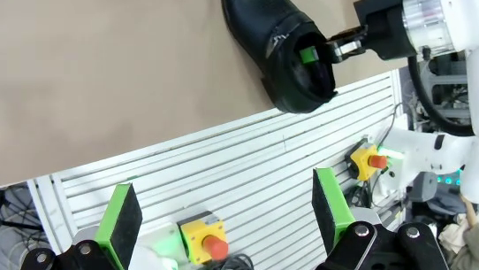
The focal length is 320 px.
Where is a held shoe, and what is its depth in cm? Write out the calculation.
Pixel: (267, 21)
Opposite edges: (242, 48), (302, 12)
Size in pixels = √((302 - 242)² + (48 - 12)²) = 70 px
Real size ≈ 10.5 cm
Distance from the camera = focal length · real size / size in pixels = 320 · 10.5 / 70 = 48.0 cm
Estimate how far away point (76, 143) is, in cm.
37.4
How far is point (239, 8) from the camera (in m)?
0.45
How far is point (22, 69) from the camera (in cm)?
33.9
